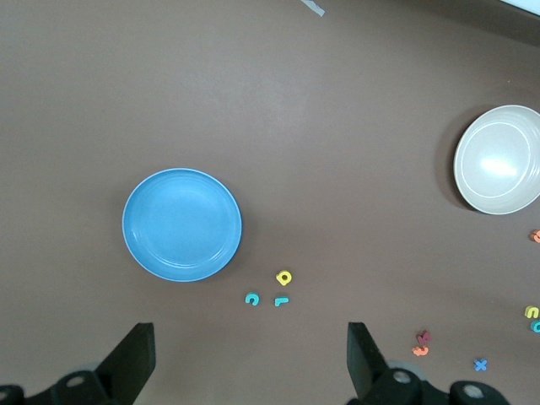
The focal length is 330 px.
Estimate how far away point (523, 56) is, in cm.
57.5
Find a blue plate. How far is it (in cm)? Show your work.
Position in the image: (180, 219)
Opposite edges: (122, 224), (240, 224)
Size in pixels = 240 − 122 = 118 px
Actual size ≈ 19.8 cm
Distance = focal length × actual size ÷ size in pixels = 330 × 19.8 ÷ 118 = 55.4 cm
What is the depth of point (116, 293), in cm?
58.9
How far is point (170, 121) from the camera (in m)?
0.54
